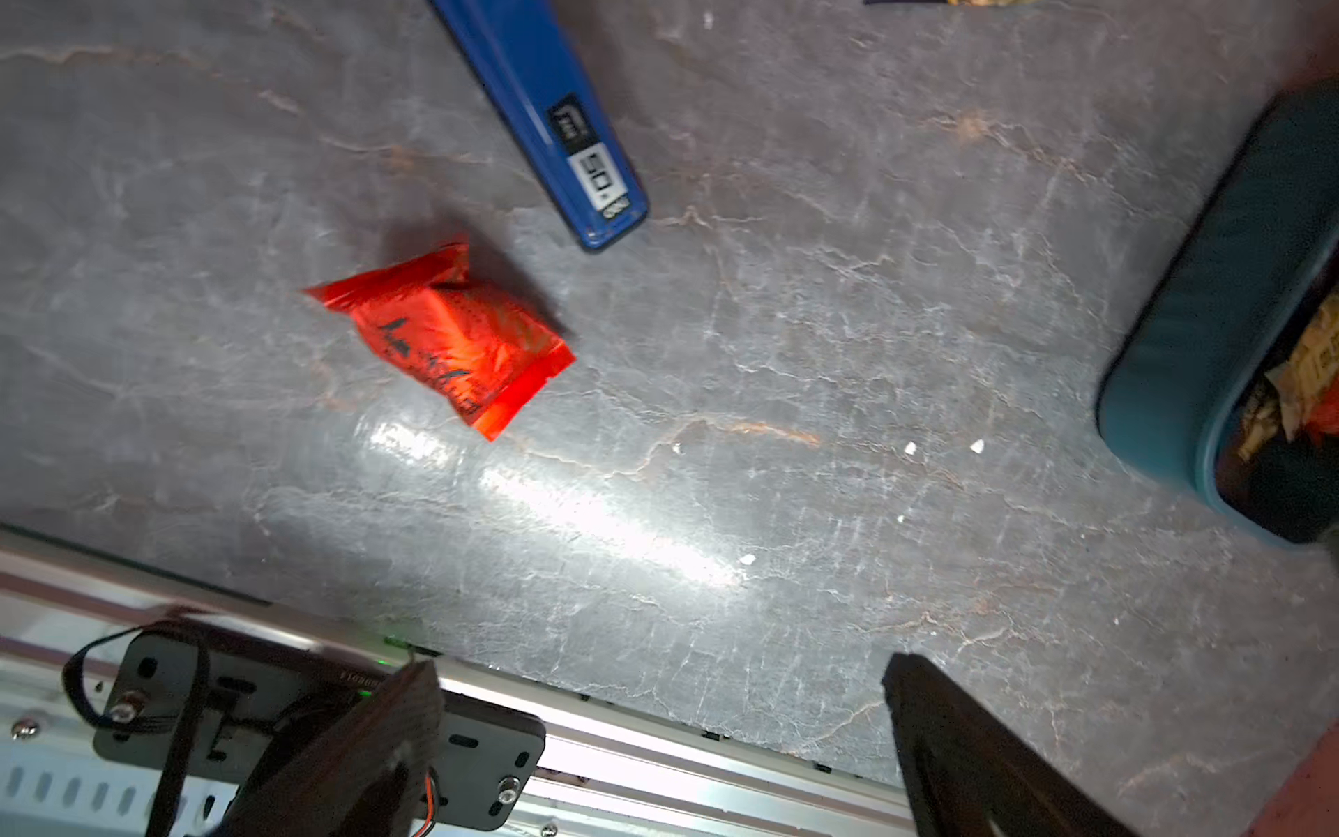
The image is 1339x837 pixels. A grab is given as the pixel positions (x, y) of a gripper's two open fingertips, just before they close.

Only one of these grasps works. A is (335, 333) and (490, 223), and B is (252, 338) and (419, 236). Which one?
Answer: A

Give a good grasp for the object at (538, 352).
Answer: [[400, 391], [535, 274]]

